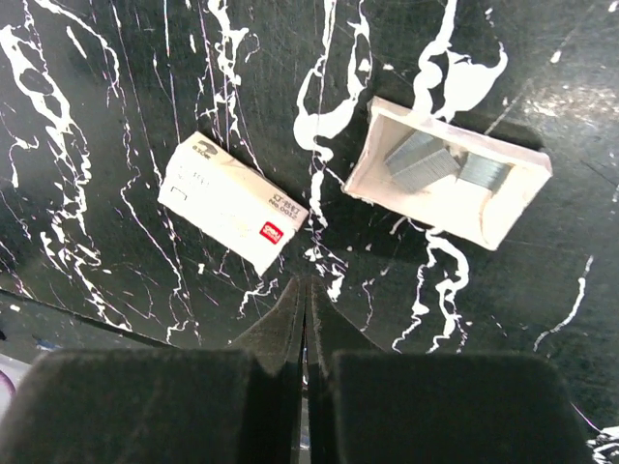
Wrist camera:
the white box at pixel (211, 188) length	5cm
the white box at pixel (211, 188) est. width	3cm
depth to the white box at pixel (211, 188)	14cm
